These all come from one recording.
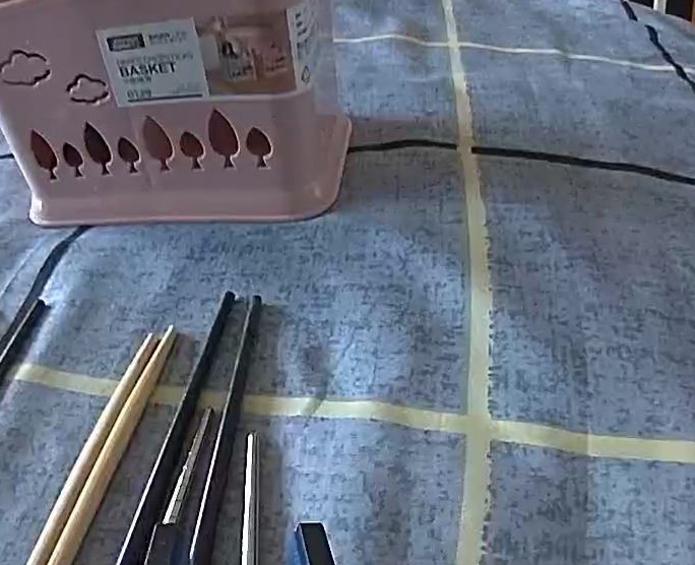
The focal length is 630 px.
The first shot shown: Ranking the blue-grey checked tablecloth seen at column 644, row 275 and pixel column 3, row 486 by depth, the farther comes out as the blue-grey checked tablecloth seen at column 644, row 275.
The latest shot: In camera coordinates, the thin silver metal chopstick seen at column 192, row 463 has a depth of 0.164 metres.
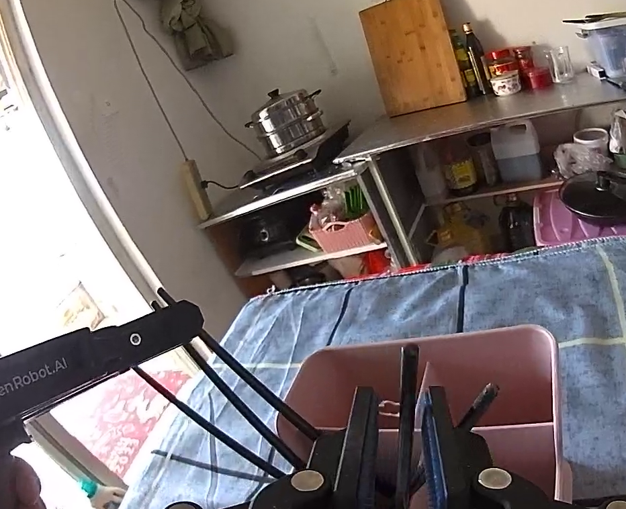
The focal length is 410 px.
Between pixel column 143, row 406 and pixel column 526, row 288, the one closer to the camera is pixel column 526, row 288.
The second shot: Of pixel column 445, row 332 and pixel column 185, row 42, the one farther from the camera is pixel column 185, row 42.
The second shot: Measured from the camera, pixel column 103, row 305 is 3.809 metres away.
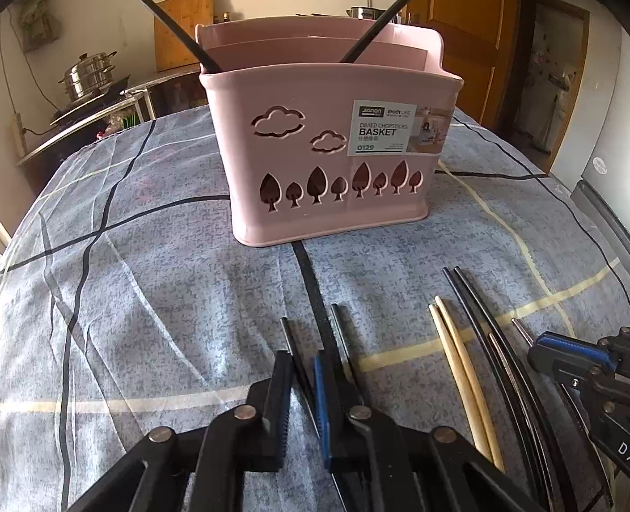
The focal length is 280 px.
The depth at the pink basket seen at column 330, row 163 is 0.151 metres.
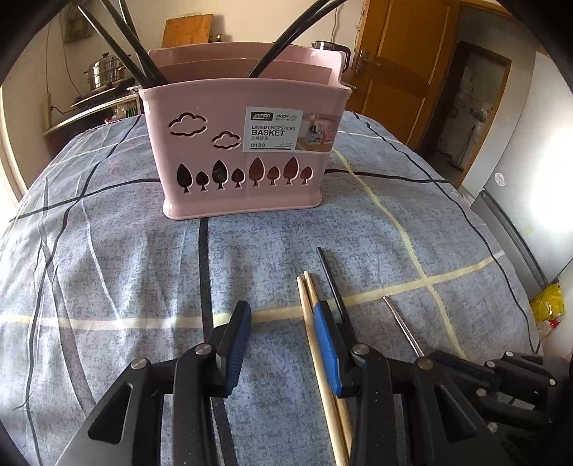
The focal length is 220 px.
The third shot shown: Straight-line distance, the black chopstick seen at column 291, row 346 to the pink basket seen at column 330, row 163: 0.101 metres.
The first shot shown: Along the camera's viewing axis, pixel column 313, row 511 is 0.153 metres out.
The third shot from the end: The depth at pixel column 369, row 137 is 1.318 metres.
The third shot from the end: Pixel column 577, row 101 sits 0.866 metres from the camera.
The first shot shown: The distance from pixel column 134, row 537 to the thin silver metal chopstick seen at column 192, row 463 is 0.027 metres.
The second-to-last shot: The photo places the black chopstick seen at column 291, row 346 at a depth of 0.127 metres.
